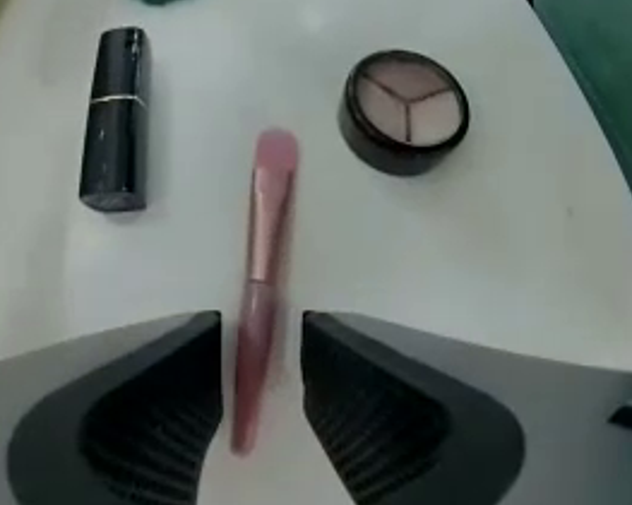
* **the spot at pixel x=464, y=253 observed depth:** 138mm
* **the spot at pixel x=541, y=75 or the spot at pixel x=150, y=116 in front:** The spot at pixel x=150, y=116
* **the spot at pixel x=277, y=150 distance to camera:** 132mm
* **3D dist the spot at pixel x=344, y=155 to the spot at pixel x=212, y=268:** 65mm
